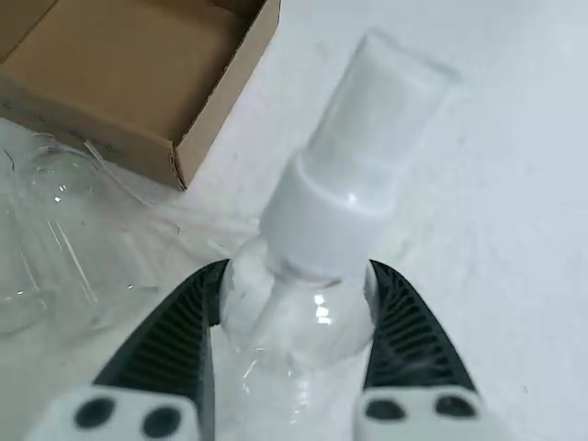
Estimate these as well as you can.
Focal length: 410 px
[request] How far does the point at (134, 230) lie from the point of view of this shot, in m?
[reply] Roughly 0.248 m.
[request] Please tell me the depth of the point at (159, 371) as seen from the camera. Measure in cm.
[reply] Roughly 8.8 cm.
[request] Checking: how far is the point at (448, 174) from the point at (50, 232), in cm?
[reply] Roughly 25.9 cm.
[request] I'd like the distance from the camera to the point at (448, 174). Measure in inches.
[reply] Roughly 11.6 in.
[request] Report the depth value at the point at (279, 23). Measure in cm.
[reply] Roughly 32.9 cm.
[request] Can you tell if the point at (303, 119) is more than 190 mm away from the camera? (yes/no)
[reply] Yes.
